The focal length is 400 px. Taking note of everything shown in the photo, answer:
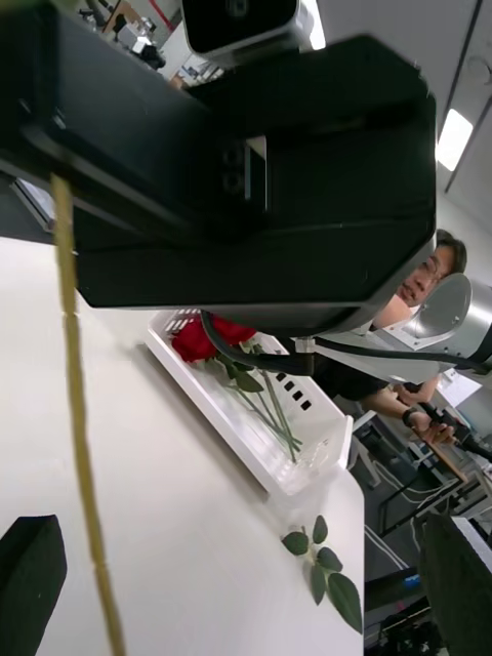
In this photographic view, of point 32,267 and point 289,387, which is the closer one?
point 32,267

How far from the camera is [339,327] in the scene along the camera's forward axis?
0.574 feet

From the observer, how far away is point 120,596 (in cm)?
32.0

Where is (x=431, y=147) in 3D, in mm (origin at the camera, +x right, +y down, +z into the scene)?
(44, -43, 94)

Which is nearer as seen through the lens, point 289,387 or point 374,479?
point 289,387

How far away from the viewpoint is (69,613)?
0.284 metres

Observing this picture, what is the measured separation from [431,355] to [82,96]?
0.844ft

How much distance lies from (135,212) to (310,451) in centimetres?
71.9

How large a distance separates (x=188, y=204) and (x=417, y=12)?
14.404 feet

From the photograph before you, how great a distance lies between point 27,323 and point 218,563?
34.9cm

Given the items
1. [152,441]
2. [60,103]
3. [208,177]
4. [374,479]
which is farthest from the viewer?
[374,479]

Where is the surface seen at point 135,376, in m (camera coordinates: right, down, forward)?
(-0.152, 0.068, 0.566)

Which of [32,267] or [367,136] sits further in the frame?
[32,267]

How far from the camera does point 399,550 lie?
2.945 m

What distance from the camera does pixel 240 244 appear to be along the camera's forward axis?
112mm

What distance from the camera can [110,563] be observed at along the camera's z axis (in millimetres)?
334

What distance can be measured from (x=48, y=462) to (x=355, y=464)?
353.2 cm

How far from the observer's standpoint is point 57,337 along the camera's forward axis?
1.633ft

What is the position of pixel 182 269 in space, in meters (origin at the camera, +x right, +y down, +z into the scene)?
(-0.018, -0.018, 0.121)

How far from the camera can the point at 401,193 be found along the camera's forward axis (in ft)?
0.314

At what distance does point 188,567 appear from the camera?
0.391 m

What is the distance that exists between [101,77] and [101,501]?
0.384m

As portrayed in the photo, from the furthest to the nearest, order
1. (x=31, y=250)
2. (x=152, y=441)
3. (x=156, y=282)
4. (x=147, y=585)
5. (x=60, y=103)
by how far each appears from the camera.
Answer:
(x=31, y=250) → (x=152, y=441) → (x=147, y=585) → (x=156, y=282) → (x=60, y=103)
